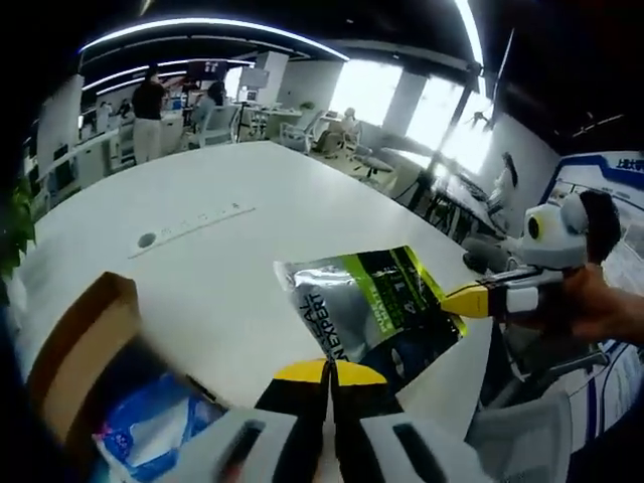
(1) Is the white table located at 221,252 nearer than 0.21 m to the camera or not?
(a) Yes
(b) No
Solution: (b)
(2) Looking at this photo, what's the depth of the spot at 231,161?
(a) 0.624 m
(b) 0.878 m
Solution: (a)
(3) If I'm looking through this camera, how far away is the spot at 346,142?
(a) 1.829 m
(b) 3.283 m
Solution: (b)
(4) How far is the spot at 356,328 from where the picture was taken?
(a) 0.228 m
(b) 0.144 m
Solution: (b)
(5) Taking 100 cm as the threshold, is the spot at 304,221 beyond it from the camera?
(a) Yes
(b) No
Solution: (b)
